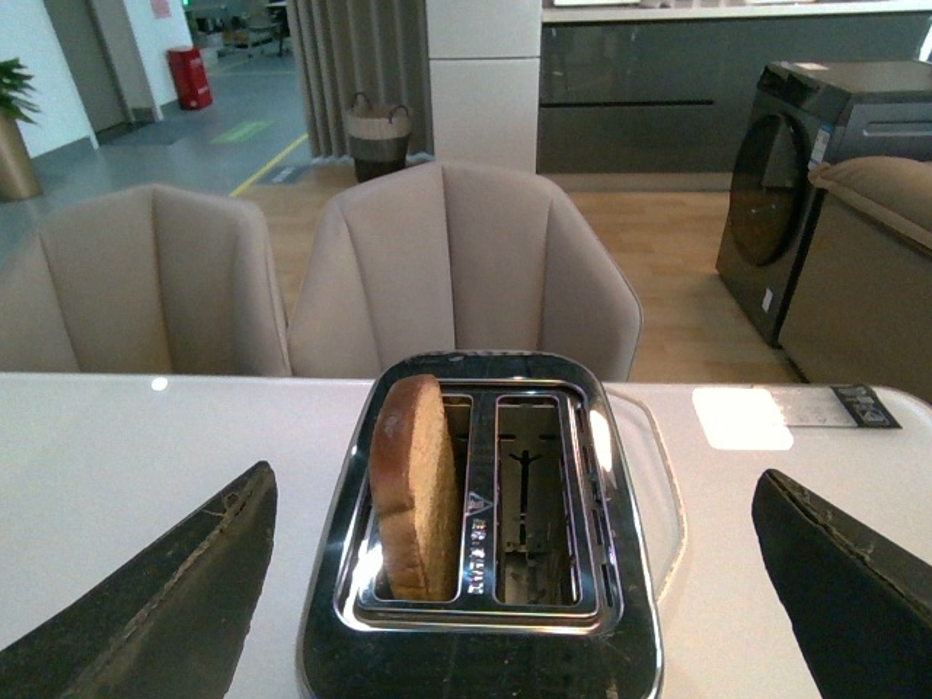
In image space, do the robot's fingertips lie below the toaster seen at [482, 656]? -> No.
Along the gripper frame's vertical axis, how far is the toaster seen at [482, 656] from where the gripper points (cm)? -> It's 13.7cm down.
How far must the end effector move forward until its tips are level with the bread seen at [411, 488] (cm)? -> The bread seen at [411, 488] is 11.3cm ahead.
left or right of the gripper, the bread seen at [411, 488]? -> Left, no doubt.
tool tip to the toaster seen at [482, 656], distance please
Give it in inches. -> 5.8in.
